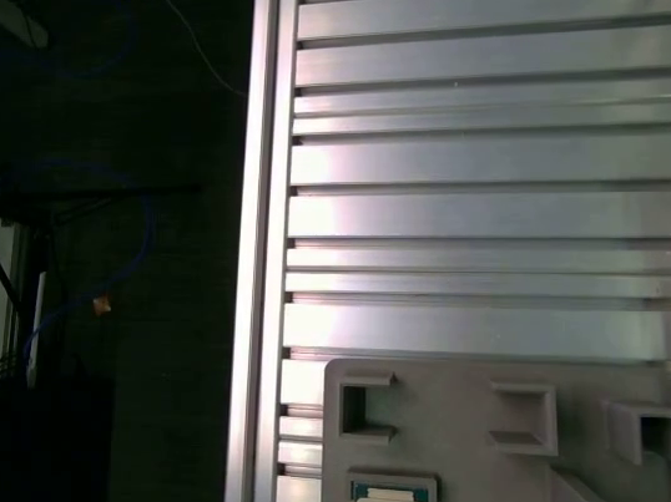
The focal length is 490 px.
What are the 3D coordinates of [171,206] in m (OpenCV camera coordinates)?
(-0.412, -0.113, 1.235)

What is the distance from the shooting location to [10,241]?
3.921 feet

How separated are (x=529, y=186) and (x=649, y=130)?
88 mm

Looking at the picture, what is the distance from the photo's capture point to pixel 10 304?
3.760ft

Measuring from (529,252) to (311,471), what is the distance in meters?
0.209

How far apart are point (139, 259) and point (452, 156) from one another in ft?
3.454

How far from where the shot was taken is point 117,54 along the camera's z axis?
1310 mm

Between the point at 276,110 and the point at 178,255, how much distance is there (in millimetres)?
928

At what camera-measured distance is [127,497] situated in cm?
115.0

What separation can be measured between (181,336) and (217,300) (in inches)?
4.94

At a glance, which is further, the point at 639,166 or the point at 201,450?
the point at 201,450

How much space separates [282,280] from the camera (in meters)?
0.351

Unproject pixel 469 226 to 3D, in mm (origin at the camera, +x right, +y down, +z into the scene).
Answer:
(92, -17, 340)

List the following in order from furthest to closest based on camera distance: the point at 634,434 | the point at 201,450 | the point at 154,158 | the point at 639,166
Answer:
the point at 154,158
the point at 201,450
the point at 639,166
the point at 634,434

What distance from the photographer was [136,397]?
3.879 feet

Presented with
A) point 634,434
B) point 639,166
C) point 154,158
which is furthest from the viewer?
point 154,158

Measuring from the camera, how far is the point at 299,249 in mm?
352

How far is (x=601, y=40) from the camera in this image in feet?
1.125

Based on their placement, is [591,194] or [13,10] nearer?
[591,194]

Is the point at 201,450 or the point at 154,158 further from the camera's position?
the point at 154,158

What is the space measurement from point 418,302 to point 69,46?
54.94 inches

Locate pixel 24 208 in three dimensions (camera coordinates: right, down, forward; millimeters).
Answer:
(-816, -111, 1277)

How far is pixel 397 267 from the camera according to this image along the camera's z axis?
0.342 m
